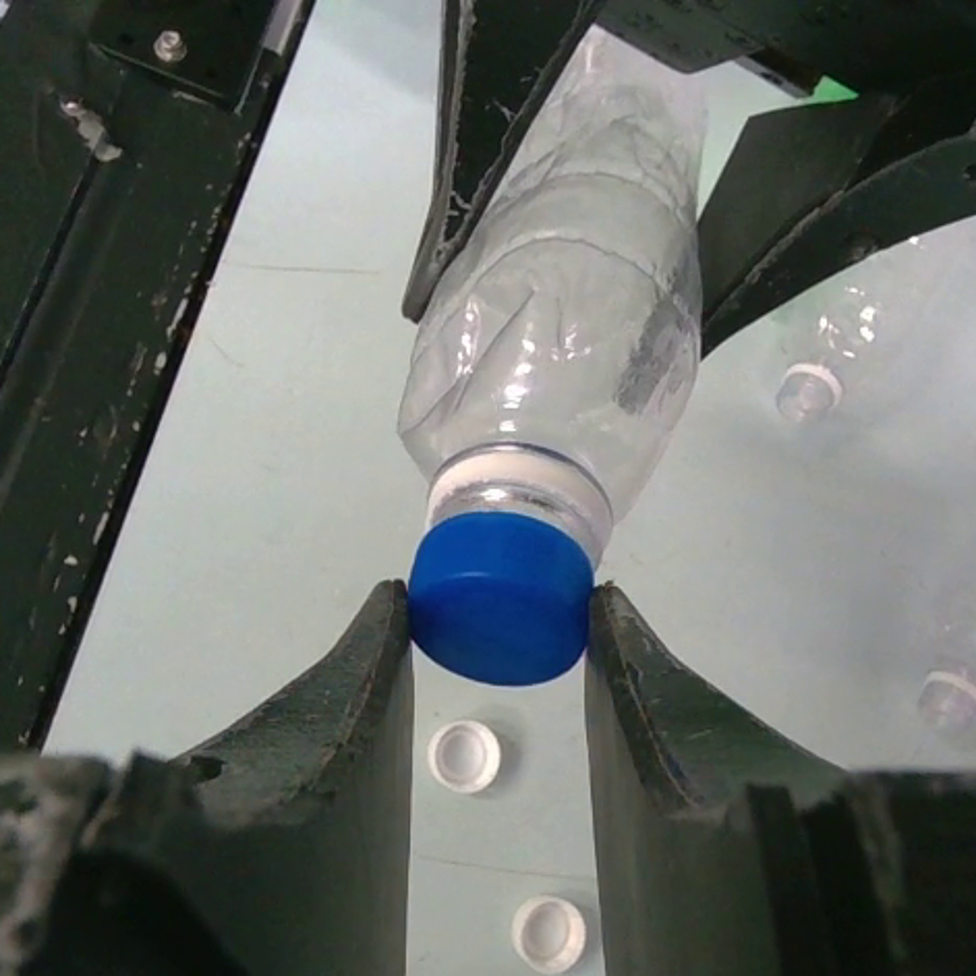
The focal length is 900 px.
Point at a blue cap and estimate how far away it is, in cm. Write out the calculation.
Position in the image: (502, 579)
Opposite edges: (489, 681), (510, 515)
Size in the image = sqrt((510 - 489)^2 + (681 - 515)^2) = 167 px
Physical size: about 2.7 cm
Depth = focal length * physical size / size in the image = 900 * 2.7 / 167 = 14.6 cm
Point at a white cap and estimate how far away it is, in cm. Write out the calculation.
Position in the image: (552, 921)
Opposite edges: (512, 934), (585, 934)
Size in the image = 585 - 512 = 73 px
Physical size: about 3.3 cm
Depth = focal length * physical size / size in the image = 900 * 3.3 / 73 = 40.7 cm
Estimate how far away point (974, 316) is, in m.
0.57
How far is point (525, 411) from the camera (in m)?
0.15
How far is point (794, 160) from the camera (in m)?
0.18
